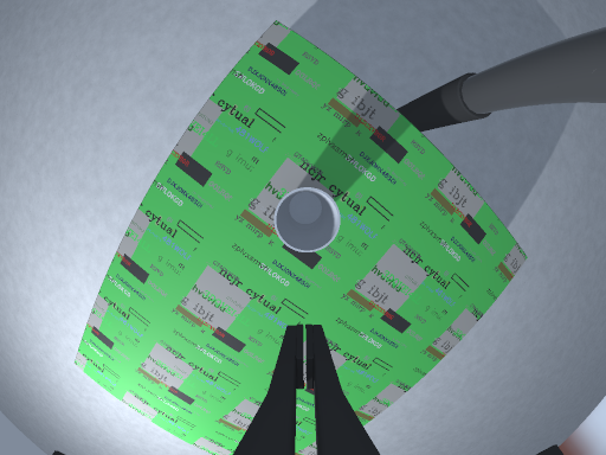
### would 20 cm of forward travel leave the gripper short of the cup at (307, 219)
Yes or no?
yes

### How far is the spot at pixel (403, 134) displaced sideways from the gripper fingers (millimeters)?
173 mm right

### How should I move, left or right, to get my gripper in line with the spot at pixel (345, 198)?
right

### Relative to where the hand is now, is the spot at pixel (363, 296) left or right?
right

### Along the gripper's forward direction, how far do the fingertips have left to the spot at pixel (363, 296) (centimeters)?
38.3 cm

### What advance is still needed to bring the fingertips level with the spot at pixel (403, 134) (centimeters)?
39.1 cm

